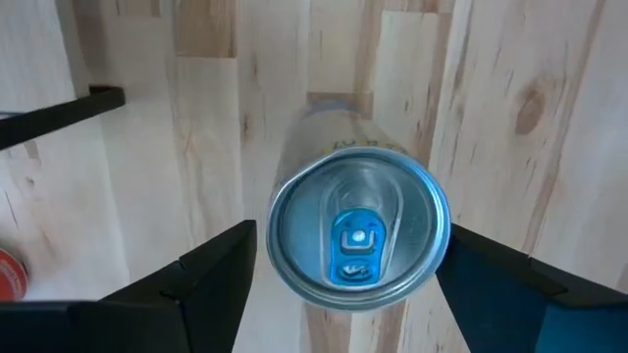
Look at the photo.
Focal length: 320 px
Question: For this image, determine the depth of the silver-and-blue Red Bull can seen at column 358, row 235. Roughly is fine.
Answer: roughly 3 inches

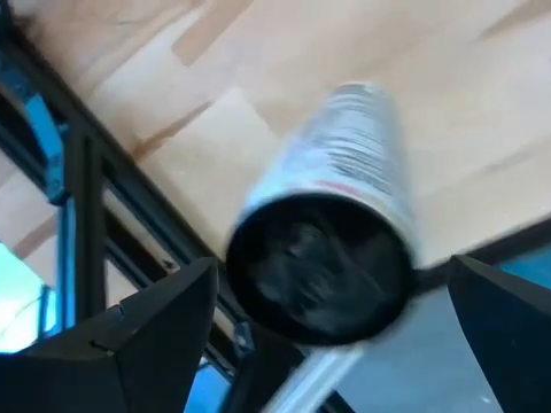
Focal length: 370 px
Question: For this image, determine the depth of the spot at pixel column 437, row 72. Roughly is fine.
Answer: roughly 8 inches

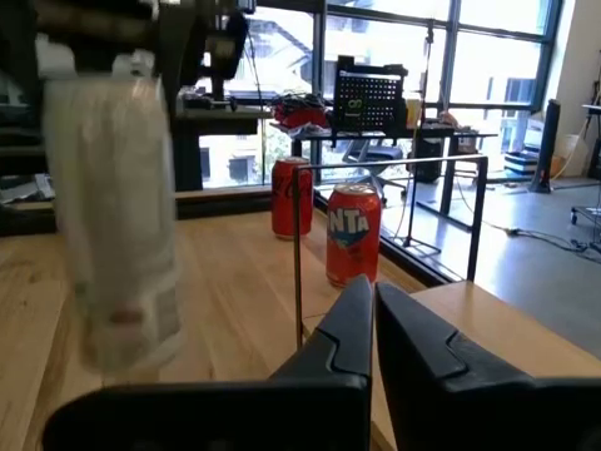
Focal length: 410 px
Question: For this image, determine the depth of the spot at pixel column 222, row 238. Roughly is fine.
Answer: roughly 26 inches

